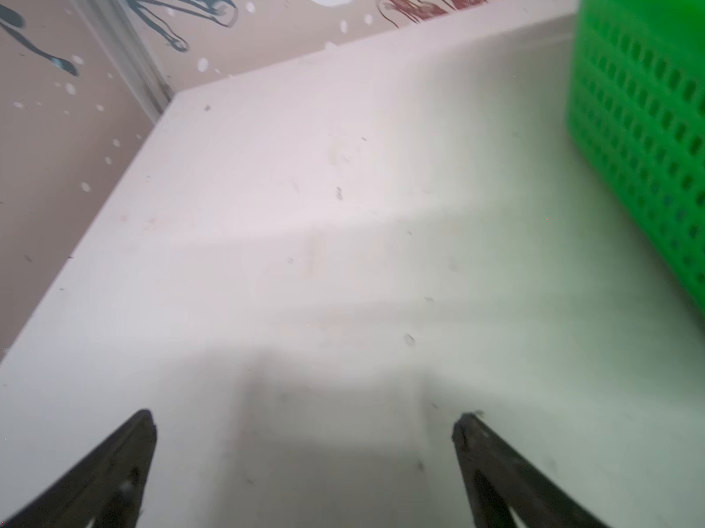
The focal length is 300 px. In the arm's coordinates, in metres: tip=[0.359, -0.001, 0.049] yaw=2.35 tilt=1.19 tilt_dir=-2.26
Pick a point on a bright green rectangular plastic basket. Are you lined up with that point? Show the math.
Bright green rectangular plastic basket: at (655, 68)
Spot straight below the gripper: (333, 449)
Gap right in the image ≈ 0.145 m
Gap up in the image ≈ 0.103 m
Image right, in the arm's axes = (cos(yaw), sin(yaw)) = (cos(2.35), sin(2.35)) = (-0.703, 0.711)
Image up, in the arm's axes = (-sin(yaw), cos(yaw)) = (-0.711, -0.703)
Move = gap right · image right + gap up · image up = 0.145 · (-0.703, 0.711) + 0.103 · (-0.711, -0.703) = (-0.175, 0.031) m
New position = tip + move = (0.359, -0.001) + (-0.175, 0.031) = (0.184, 0.030) m
Distance to move = √((-0.175)² + 0.031²) = 0.178 m
Lined up (within 0.02 m)? 0.178 ≥ 0.02, so no
